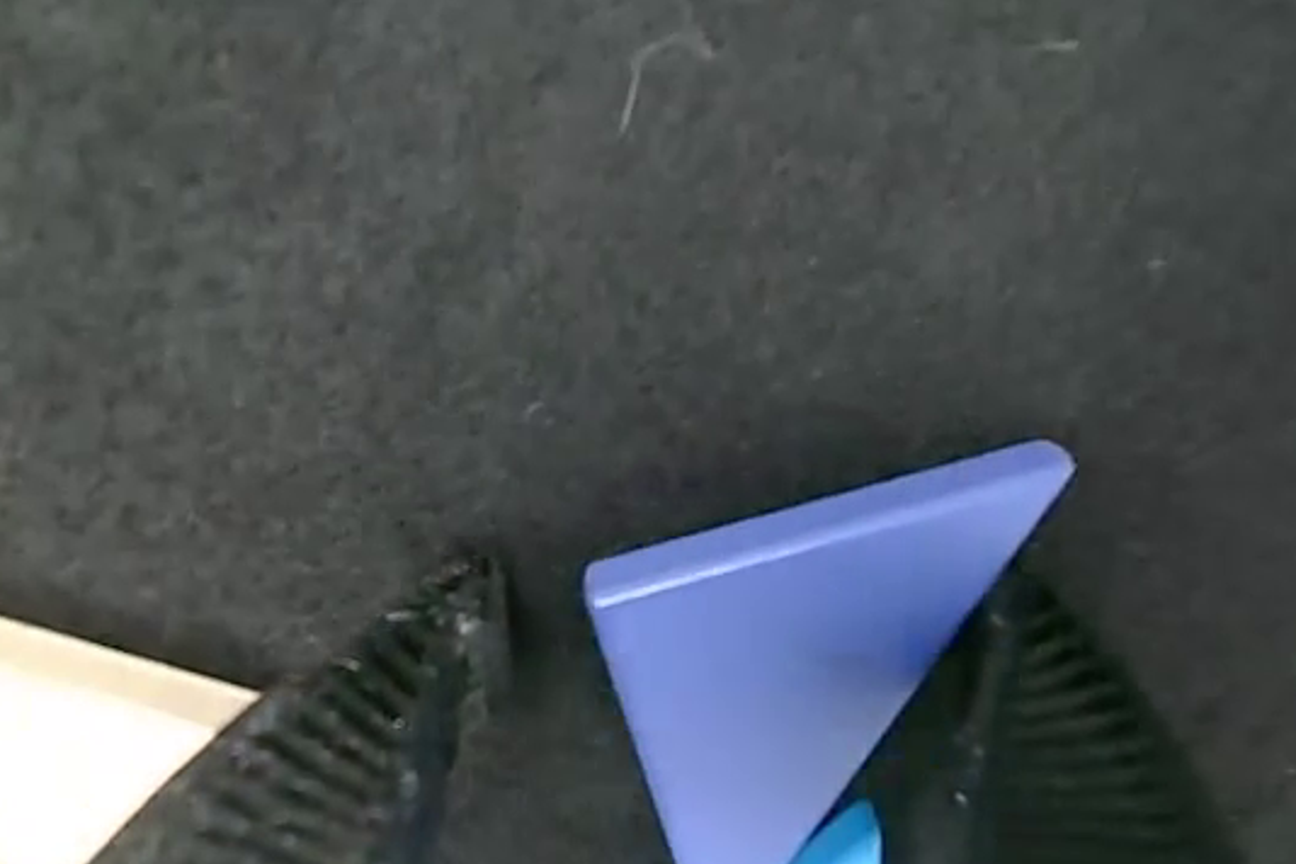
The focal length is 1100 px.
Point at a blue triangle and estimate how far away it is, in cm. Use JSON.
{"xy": [775, 639], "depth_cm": 10.9}
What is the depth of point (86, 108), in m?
0.10
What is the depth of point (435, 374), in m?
0.11
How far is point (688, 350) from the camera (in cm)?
10.8
